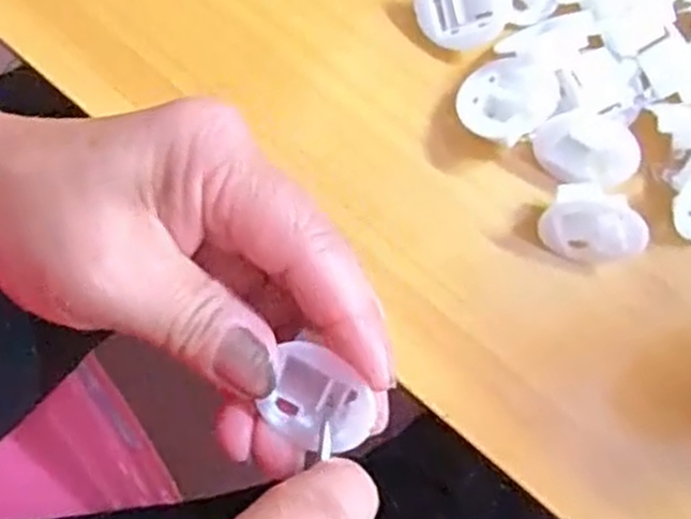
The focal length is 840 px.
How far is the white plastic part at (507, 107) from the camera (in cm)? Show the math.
Opposite edges: (455, 99), (560, 99)
True size ≈ 3.7 cm
Size in pixels = 560 − 455 = 105 px
Distance = focal length × true size / size in pixels = 840 × 3.7 / 105 = 29.6 cm
